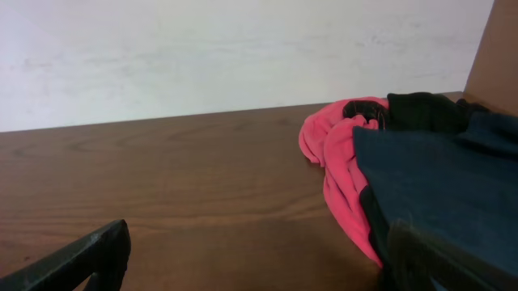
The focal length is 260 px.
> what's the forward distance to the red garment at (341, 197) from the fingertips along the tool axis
20.3 cm
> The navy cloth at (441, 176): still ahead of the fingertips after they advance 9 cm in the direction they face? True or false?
true
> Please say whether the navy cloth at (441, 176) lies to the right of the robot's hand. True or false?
true
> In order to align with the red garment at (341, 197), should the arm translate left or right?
right
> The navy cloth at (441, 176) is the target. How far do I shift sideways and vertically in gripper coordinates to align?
22.4 cm to the right and 9.6 cm down
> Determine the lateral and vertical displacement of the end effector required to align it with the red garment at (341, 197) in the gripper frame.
10.6 cm to the right and 12.8 cm down
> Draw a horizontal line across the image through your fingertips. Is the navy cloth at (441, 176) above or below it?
above
